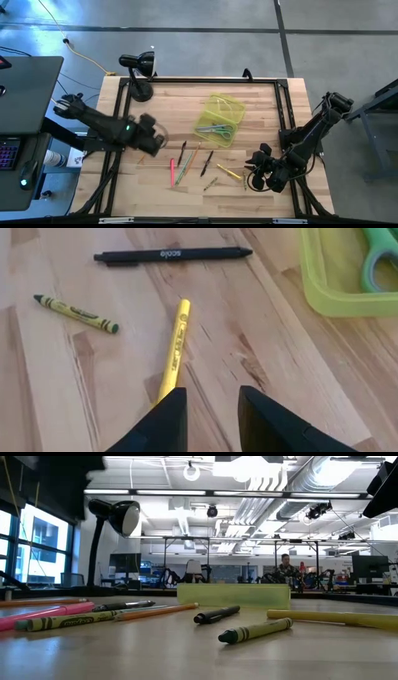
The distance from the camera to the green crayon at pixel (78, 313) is 10.6 inches.
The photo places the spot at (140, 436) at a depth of 2.7 inches.
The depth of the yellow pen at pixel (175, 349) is 9.6 inches.
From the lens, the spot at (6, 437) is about 9.2 inches away.
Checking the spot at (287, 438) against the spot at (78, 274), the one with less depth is the spot at (287, 438).
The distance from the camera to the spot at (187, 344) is 10.0 inches.
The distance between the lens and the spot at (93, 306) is 10.9 inches.
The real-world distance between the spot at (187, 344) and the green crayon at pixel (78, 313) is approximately 3.9 inches.
